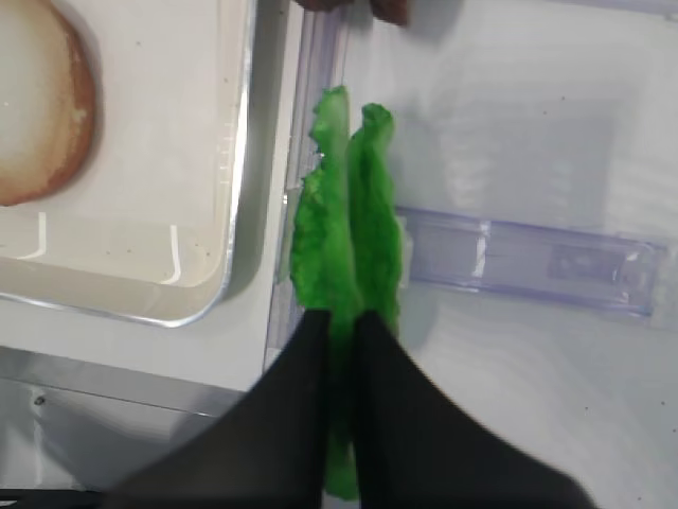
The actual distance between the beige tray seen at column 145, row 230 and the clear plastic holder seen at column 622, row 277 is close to 22cm.
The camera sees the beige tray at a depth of 24cm.
